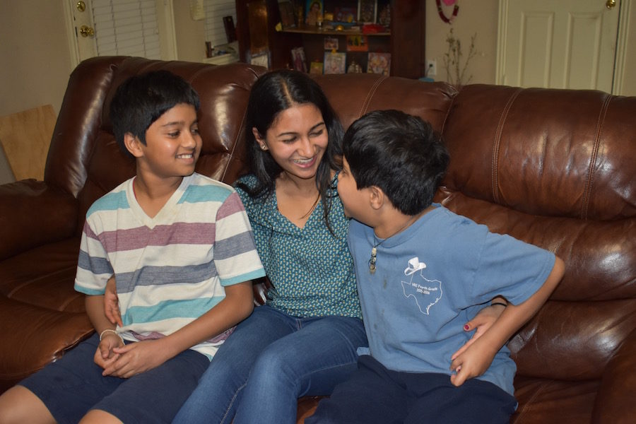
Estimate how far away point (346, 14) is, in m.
4.820
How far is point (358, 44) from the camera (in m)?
4.797
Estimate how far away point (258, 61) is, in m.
5.020
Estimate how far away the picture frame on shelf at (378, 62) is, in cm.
471.5
